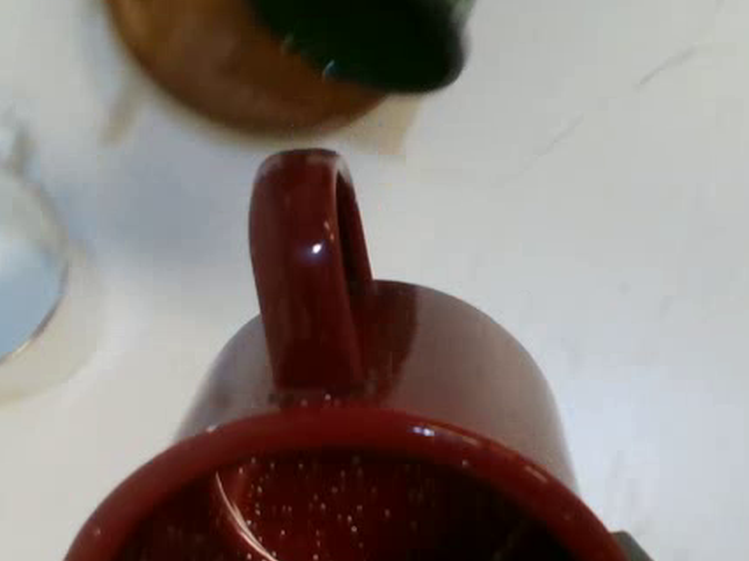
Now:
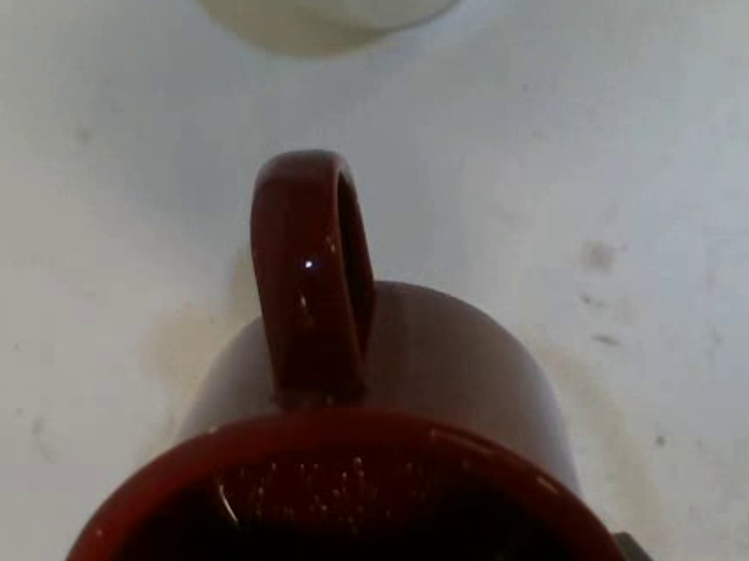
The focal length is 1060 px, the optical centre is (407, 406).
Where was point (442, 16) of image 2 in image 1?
[80, 372]
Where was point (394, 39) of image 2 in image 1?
[46, 391]
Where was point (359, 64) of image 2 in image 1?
[21, 410]
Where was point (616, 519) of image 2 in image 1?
out of view
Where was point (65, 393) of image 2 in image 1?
out of view
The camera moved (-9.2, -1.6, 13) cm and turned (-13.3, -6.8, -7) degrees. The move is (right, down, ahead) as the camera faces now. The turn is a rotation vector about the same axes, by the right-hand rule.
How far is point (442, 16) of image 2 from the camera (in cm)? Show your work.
In image 1: (80, 372)
Lens distortion: small
Corrected for the turn = (80, 372) rotated by (13.3, 6.8, 7) degrees = (226, 91)
Disparity in x = 226 − 442 = -216 px
Pixels from centre = 226 − 407 = -181 px
Depth = (focal length × move right − pixels from centre × move ahead) ÷ disparity = (1060 × (-9.2) − (-181) × 13) ÷ (-216) = (-9752 − (-2353)) ÷ (-216) = -7399 ÷ (-216) = 34.3 cm
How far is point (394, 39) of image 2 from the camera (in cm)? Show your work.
In image 1: (46, 391)
Lens distortion: small
Corrected for the turn = (46, 391) rotated by (13.3, 6.8, 7) degrees = (191, 107)
Disparity in x = 191 − 394 = -203 px
Pixels from centre = 191 − 407 = -216 px
Depth = (focal length × move right − pixels from centre × move ahead) ÷ disparity = (1060 × (-9.2) − (-216) × 13) ÷ (-203) = (-9752 − (-2808)) ÷ (-203) = -6944 ÷ (-203) = 34.2 cm
